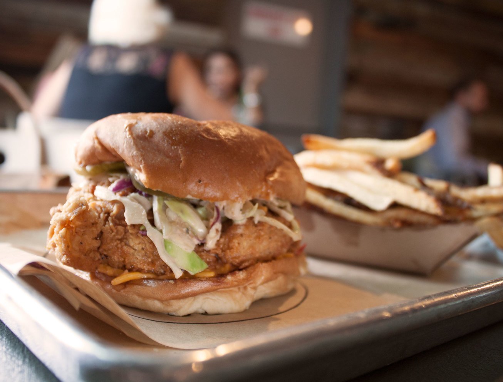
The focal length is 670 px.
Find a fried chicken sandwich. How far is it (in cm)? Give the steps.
Position in the image: (182, 213)
Edge pixels: (55, 207), (299, 227)
Apparent size = √((299 − 55)² + (227 − 207)²) = 245 px
Real size ≈ 11.8 cm
Distance = focal length × real size ÷ apparent size = 670 × 11.8 ÷ 245 = 32.3 cm
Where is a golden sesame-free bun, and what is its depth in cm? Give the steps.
Position in the image: (194, 157)
Edge pixels: (81, 137), (302, 179)
Apparent size = √((302 − 81)² + (179 − 137)²) = 225 px
Real size ≈ 10.8 cm
Distance = focal length × real size ÷ apparent size = 670 × 10.8 ÷ 225 = 32.2 cm
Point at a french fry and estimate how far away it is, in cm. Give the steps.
Position in the image: (370, 216)
Edge pixels: (305, 200), (438, 223)
Apparent size = √((438 − 305)² + (223 − 200)²) = 135 px
Real size ≈ 8.2 cm
Distance = focal length × real size ÷ apparent size = 670 × 8.2 ÷ 135 = 40.7 cm
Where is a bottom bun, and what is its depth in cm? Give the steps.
Position in the image: (210, 289)
Edge pixels: (114, 299), (303, 272)
Apparent size = √((303 − 114)² + (299 − 272)²) = 191 px
Real size ≈ 9.2 cm
Distance = focal length × real size ÷ apparent size = 670 × 9.2 ÷ 191 = 32.3 cm
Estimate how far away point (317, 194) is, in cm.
42.4
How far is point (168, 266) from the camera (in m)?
0.33
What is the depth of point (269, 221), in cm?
34.9
